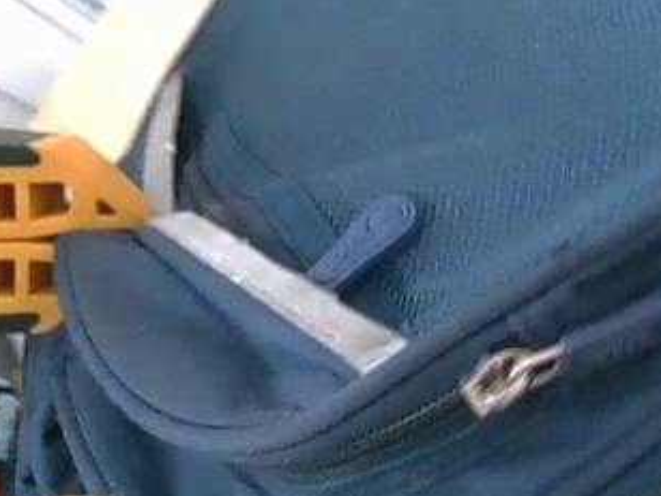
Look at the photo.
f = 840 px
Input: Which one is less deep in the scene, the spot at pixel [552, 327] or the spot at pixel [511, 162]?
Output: That's the spot at pixel [552, 327].
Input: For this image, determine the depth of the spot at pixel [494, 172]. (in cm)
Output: 18.7 cm or so.
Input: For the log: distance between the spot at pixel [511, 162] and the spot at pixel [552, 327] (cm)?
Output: 4.9 cm or so.
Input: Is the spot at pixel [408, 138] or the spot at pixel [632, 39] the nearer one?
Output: The spot at pixel [632, 39], I think.
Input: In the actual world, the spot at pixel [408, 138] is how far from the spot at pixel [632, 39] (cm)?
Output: 5.9 cm or so.
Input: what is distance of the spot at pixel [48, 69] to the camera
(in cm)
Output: Close to 74.1 cm.
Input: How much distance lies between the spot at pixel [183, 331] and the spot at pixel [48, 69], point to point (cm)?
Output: Roughly 61.3 cm.
